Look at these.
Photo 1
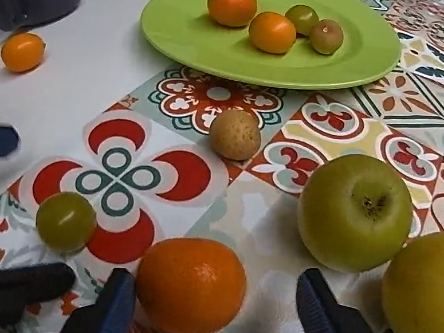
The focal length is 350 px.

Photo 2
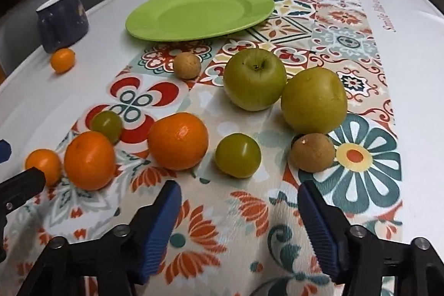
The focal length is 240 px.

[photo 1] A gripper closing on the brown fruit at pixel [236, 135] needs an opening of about 28 millimeters.
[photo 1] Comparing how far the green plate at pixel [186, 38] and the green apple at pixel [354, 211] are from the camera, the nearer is the green apple.
